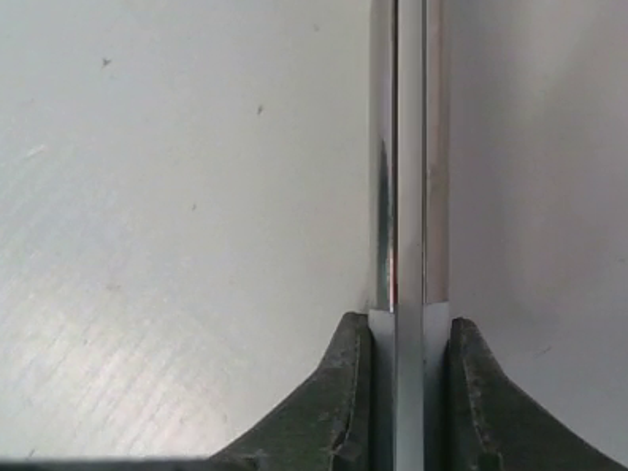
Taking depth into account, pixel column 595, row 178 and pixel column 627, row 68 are 26mm apart.
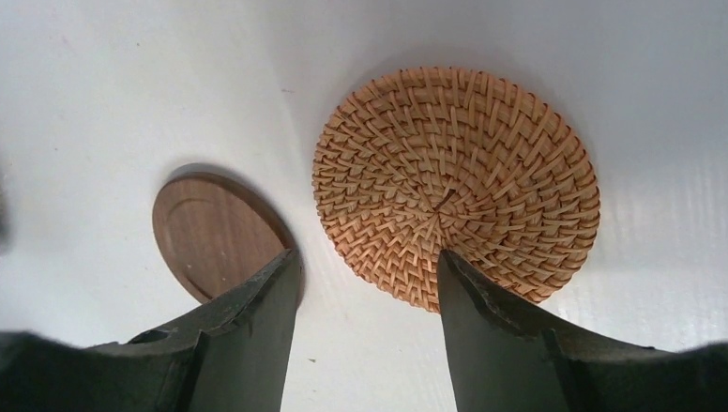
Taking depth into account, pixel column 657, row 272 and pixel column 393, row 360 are 118mm apart.
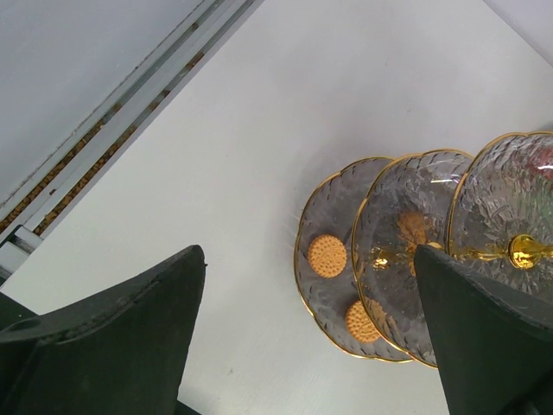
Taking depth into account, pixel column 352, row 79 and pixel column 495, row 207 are 318mm apart.
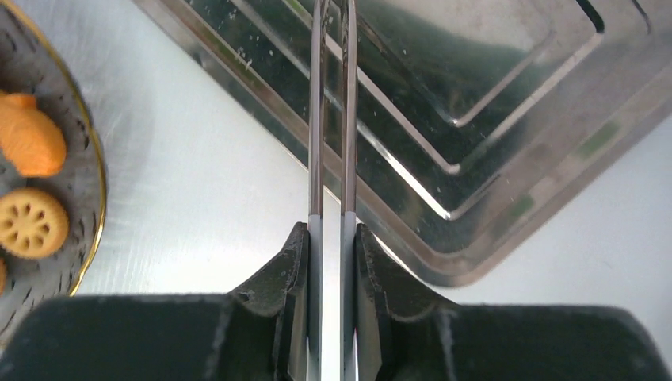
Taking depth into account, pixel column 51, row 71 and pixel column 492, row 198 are 289mm apart.
